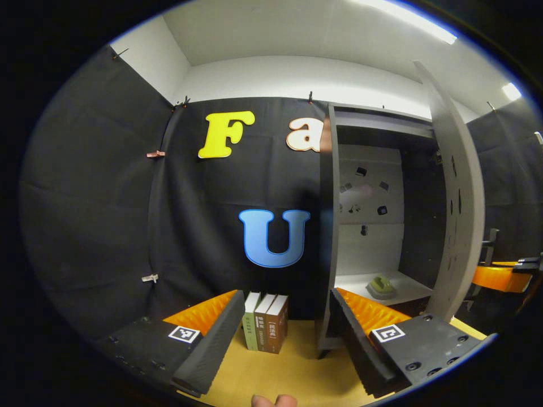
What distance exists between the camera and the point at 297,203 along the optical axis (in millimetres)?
858

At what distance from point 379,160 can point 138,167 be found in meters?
1.139

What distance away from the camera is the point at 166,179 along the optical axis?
829 millimetres

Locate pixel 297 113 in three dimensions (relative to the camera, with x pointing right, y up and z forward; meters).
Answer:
(0.140, 0.587, 0.909)

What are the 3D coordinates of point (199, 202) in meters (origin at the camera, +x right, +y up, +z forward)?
(-0.356, 0.009, 0.849)

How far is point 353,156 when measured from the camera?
727 millimetres

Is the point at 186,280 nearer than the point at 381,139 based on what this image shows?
No

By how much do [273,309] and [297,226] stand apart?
0.451 metres

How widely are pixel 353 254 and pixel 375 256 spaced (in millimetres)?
111

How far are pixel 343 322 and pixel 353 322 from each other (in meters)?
0.014

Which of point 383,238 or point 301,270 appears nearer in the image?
point 383,238

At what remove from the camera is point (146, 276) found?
68.7cm

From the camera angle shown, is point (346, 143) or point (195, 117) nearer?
point (346, 143)

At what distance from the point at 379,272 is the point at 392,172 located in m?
0.523

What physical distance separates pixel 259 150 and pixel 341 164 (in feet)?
1.364

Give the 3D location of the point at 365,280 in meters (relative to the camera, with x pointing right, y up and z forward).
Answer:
(0.367, -0.348, 0.584)

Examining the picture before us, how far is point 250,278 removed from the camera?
82.5 centimetres

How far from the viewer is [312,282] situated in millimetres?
810

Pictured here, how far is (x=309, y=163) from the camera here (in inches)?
34.58

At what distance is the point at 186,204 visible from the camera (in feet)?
2.695

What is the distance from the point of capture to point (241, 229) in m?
0.853

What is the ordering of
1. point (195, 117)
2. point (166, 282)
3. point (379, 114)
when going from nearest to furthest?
point (379, 114), point (166, 282), point (195, 117)

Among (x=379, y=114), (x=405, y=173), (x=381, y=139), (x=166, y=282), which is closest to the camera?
(x=379, y=114)
